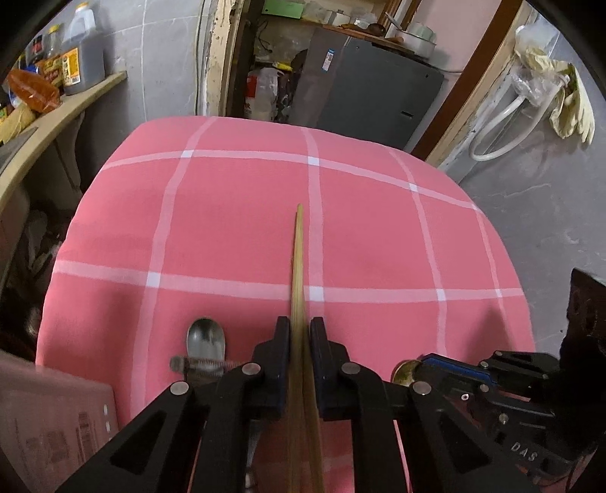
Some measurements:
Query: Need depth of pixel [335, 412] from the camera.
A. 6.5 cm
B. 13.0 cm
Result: A.
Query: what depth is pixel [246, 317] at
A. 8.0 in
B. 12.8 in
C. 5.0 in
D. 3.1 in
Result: C.
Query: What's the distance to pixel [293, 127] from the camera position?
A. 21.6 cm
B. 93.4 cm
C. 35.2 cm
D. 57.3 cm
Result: A.
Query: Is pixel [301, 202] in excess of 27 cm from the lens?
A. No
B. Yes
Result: A.
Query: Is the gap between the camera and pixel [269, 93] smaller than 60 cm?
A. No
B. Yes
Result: A.
